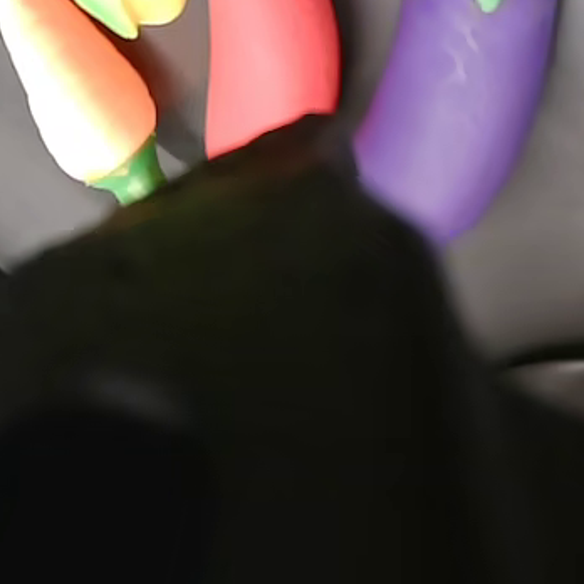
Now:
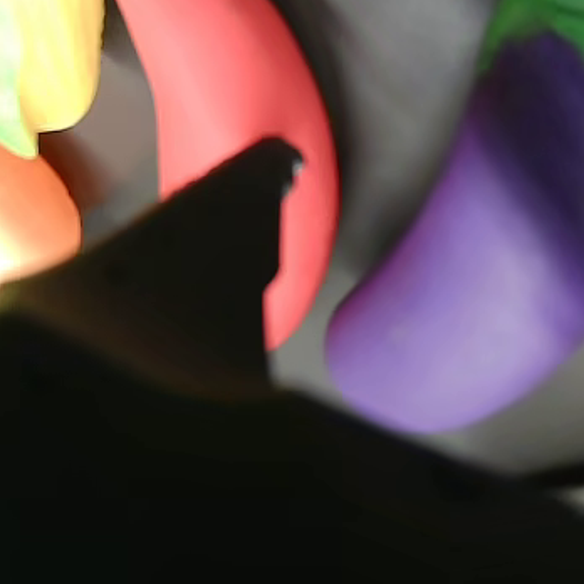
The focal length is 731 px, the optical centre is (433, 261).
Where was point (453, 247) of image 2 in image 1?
[393, 100]
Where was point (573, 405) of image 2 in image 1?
[532, 282]
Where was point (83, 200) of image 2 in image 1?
[161, 102]
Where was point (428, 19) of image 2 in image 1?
out of view
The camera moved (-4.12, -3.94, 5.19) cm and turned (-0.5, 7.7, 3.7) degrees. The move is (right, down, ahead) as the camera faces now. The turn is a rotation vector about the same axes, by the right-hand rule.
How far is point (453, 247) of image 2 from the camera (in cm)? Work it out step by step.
In image 1: (393, 100)
Lens distortion: small
Corrected for the turn = (393, 100) rotated by (0.5, -7.7, -3.7) degrees = (282, 97)
Shift in x = 282 - 453 = -171 px
Pixels from centre = 282 - 433 = -151 px
Depth = (focal length * move right - pixels from centre * move ahead) / shift = (731 * (-4.12) - (-151) * 5.19) / (-171) = (-3011.72 - (-783.69)) / (-171) = -2228.03 / (-171) = 13.0 cm
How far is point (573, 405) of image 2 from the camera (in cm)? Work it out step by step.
In image 1: (532, 282)
Lens distortion: small
Corrected for the turn = (532, 282) rotated by (0.5, -7.7, -3.7) degrees = (434, 272)
Shift in x = 434 - 573 = -139 px
Pixels from centre = 434 - 433 = 1 px
Depth = (focal length * move right - pixels from centre * move ahead) / shift = (731 * (-4.12) - 1 * 5.19) / (-139) = (-3011.72 - 5.19) / (-139) = -3016.91 / (-139) = 21.7 cm
